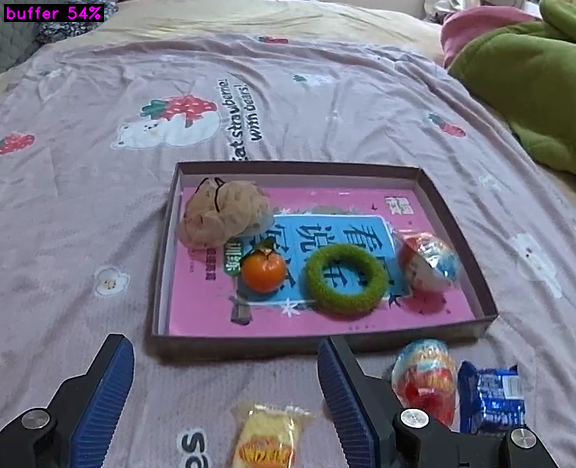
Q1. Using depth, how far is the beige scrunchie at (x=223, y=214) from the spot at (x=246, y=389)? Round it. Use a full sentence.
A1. A string stretched from the beige scrunchie at (x=223, y=214) to the spot at (x=246, y=389) would measure 16 centimetres.

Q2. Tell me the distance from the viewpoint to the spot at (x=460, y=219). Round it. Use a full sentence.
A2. Along the camera's viewing axis, the spot at (x=460, y=219) is 46 centimetres out.

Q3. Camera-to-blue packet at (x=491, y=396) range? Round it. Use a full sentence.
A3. Relative to the camera, the blue packet at (x=491, y=396) sits at a depth of 26 centimetres.

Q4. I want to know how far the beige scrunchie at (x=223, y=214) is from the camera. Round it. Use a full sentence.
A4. Measured from the camera, the beige scrunchie at (x=223, y=214) is 35 centimetres away.

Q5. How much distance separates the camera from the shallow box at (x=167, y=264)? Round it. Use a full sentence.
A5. The z-distance from the camera to the shallow box at (x=167, y=264) is 34 centimetres.

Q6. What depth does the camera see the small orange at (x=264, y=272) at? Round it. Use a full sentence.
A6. The camera's distance to the small orange at (x=264, y=272) comes out to 33 centimetres.

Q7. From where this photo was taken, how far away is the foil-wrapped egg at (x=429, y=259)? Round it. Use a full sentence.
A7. The foil-wrapped egg at (x=429, y=259) sits 33 centimetres from the camera.

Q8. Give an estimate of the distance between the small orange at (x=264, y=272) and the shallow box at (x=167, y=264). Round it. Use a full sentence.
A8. distance from the small orange at (x=264, y=272) to the shallow box at (x=167, y=264) is roughly 9 centimetres

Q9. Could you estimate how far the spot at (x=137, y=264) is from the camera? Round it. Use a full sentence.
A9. The spot at (x=137, y=264) appears at a camera distance of 34 centimetres.

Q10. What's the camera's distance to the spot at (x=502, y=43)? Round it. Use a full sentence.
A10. The z-distance from the camera to the spot at (x=502, y=43) is 67 centimetres.

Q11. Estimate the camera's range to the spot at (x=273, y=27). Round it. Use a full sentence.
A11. The spot at (x=273, y=27) has a depth from the camera of 103 centimetres.

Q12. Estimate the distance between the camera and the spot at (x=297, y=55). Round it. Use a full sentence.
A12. The range from the camera to the spot at (x=297, y=55) is 78 centimetres.

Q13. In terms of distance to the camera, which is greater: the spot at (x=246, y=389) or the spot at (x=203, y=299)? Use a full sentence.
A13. When the spot at (x=246, y=389) and the spot at (x=203, y=299) are compared by camera distance, the farther is the spot at (x=203, y=299).

